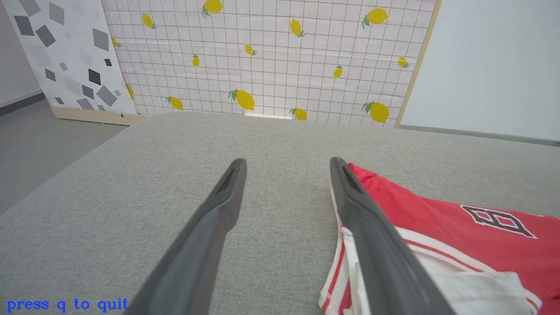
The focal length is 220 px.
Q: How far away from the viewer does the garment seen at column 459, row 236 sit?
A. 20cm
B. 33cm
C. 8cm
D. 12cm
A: A
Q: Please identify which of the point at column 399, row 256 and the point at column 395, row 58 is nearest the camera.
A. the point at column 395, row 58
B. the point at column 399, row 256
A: B
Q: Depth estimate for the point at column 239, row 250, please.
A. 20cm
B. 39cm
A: A
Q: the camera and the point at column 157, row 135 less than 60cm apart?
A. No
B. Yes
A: B
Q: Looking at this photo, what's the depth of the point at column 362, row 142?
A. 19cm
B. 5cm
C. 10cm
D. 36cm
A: D
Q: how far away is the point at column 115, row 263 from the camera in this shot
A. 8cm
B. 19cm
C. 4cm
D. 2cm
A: B
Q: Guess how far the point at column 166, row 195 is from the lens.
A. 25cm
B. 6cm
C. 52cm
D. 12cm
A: A
